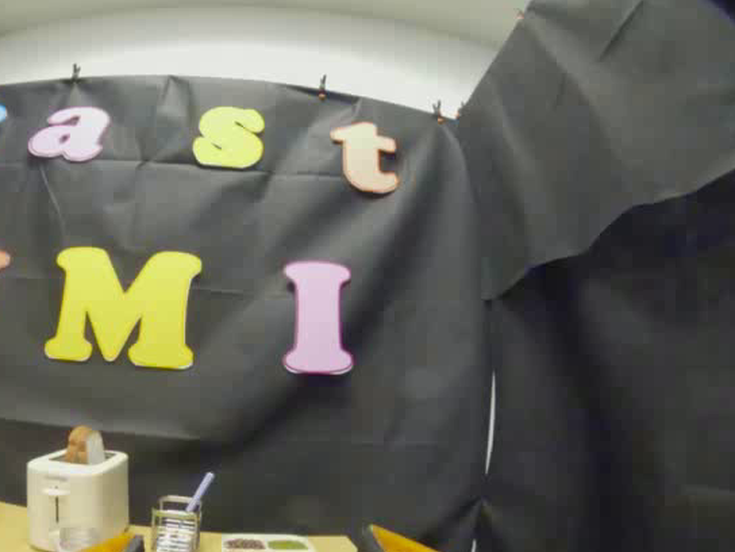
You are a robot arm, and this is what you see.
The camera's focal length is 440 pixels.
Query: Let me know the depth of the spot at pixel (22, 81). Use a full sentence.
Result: From where the picture was taken, the spot at pixel (22, 81) is about 963 millimeters away.
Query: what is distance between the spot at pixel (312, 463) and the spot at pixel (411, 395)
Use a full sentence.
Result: From the spot at pixel (312, 463) to the spot at pixel (411, 395) it is 290 millimeters.
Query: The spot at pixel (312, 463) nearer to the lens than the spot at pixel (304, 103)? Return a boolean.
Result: true
